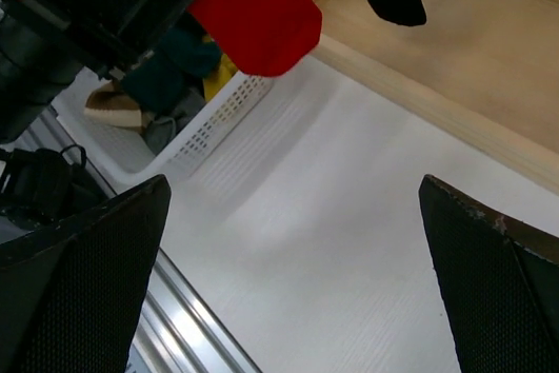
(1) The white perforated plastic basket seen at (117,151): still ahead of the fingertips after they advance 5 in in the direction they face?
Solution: yes
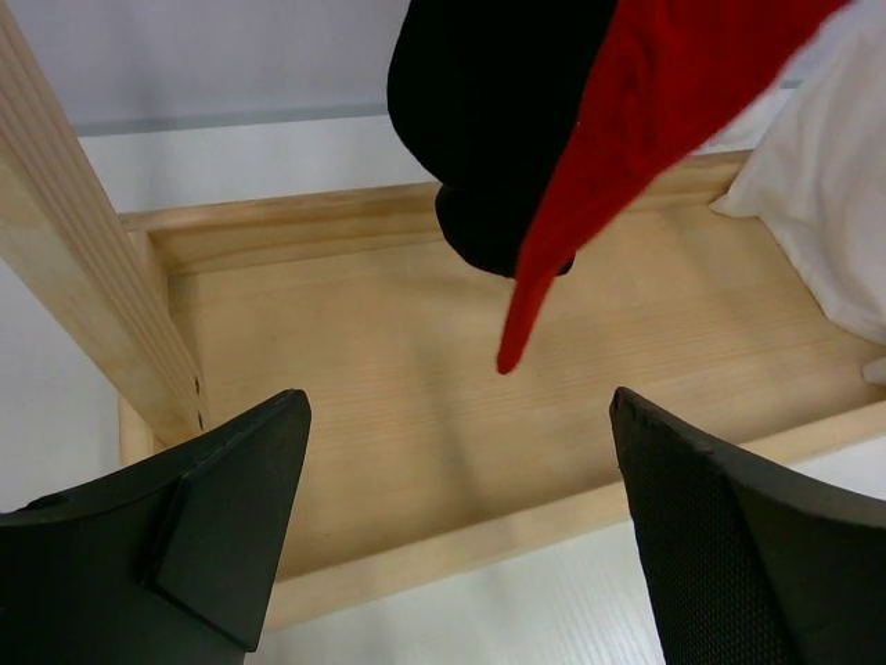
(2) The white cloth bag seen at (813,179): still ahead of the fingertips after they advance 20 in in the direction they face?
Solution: no
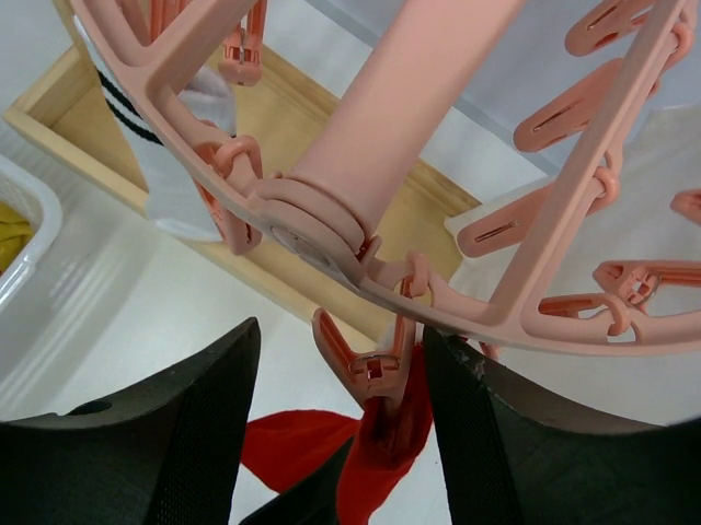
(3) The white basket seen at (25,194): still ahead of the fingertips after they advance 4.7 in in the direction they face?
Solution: yes
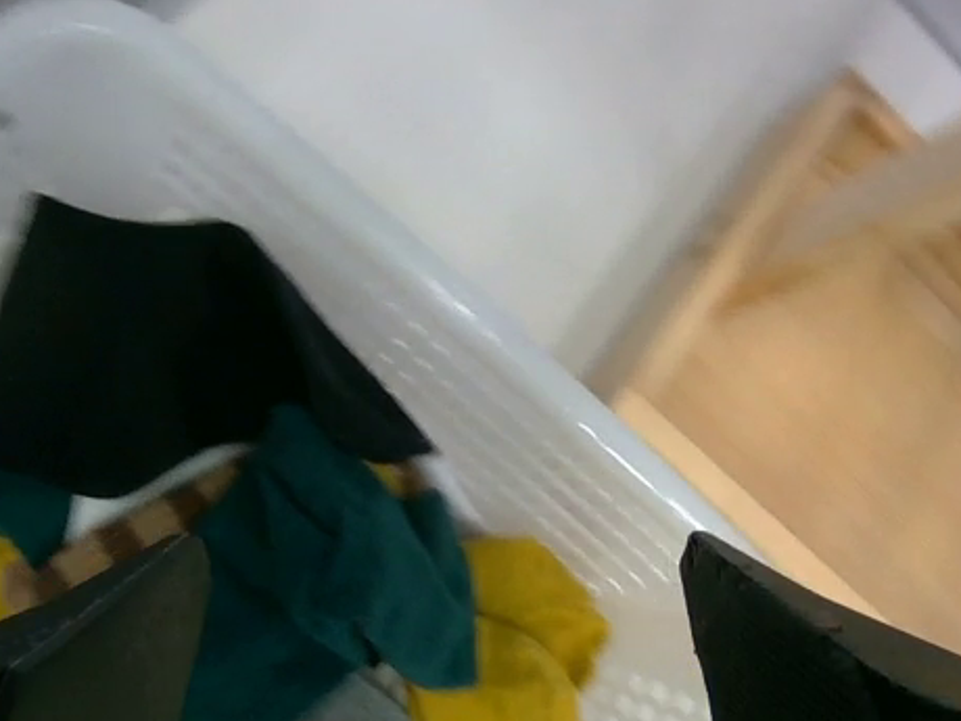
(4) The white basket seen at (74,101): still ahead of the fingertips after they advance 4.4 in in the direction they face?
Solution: yes
